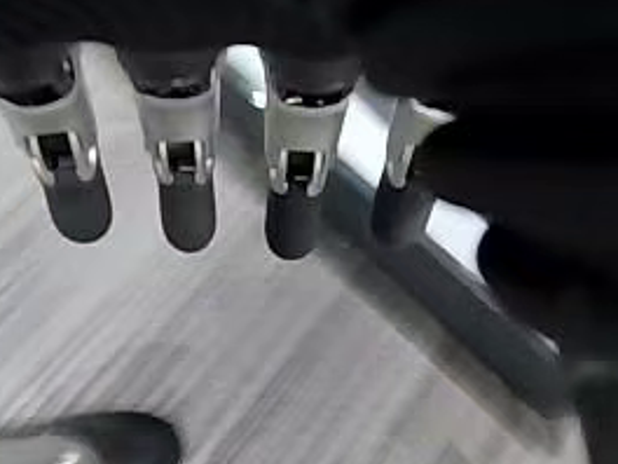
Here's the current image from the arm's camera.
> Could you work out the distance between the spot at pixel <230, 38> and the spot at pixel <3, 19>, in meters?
0.025 m
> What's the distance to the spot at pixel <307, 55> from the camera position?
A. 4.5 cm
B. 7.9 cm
B. 7.9 cm
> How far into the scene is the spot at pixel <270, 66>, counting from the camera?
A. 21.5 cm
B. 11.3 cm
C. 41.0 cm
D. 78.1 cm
B. 11.3 cm
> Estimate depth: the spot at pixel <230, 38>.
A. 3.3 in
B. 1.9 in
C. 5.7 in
A. 3.3 in
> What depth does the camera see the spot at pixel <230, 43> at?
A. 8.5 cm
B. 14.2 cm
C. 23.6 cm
A. 8.5 cm
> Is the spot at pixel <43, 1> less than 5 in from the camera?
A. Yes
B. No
A. Yes
